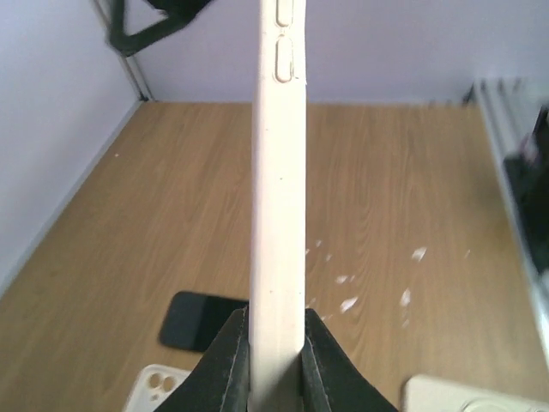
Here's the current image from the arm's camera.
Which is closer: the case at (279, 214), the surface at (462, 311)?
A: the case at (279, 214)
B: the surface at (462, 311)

A: the case at (279, 214)

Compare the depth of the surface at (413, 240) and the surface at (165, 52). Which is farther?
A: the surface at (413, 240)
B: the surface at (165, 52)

B: the surface at (165, 52)

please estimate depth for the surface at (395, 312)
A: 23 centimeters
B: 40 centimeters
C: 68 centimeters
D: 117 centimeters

B: 40 centimeters

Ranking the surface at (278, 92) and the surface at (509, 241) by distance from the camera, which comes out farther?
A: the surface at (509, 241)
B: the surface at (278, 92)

A: the surface at (509, 241)

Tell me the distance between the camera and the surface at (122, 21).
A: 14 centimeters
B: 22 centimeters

B: 22 centimeters

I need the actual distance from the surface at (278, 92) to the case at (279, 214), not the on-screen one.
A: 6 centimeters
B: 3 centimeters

B: 3 centimeters

